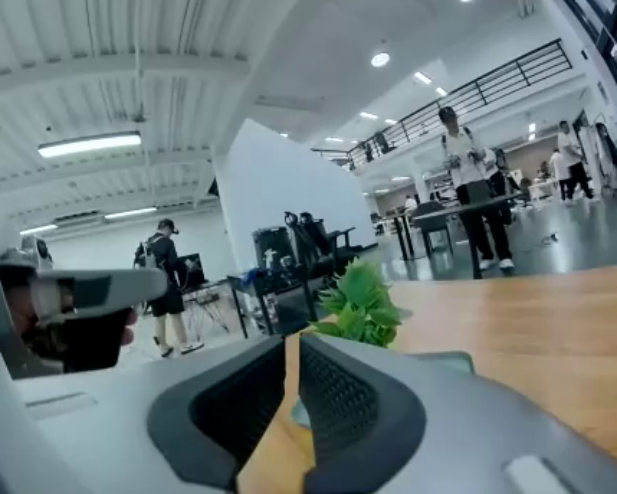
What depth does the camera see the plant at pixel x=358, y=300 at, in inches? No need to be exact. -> 17 in
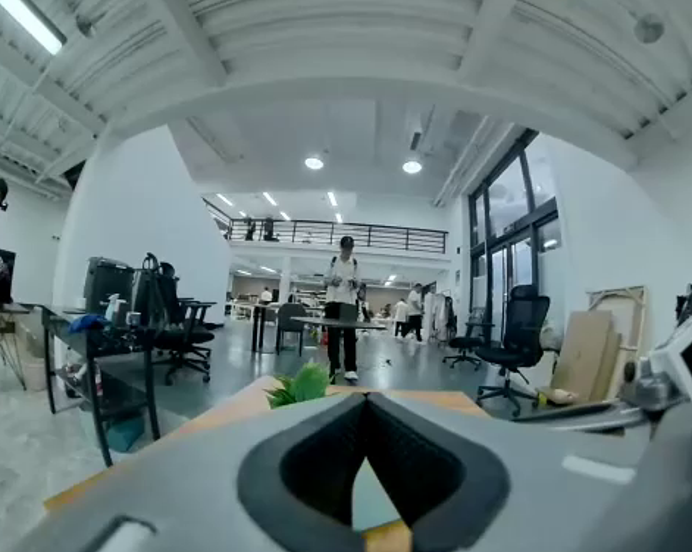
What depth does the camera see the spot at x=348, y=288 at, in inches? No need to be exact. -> 100 in
